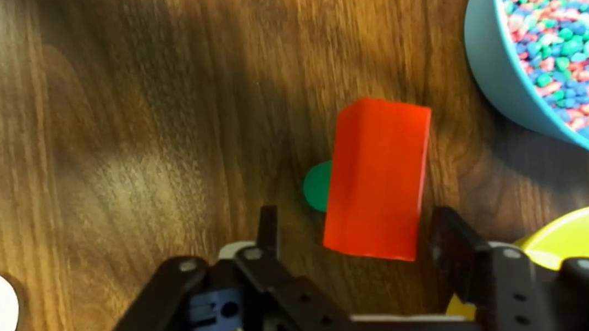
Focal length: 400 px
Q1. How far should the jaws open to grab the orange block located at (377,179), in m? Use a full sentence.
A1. The breadth of the orange block located at (377,179) is about 0.039 m.

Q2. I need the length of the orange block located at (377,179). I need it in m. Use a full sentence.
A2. The physical length of the orange block located at (377,179) comes to roughly 0.060 m.

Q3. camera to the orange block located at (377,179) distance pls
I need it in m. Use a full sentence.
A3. The distance between the lens and the orange block located at (377,179) is 0.152 m.

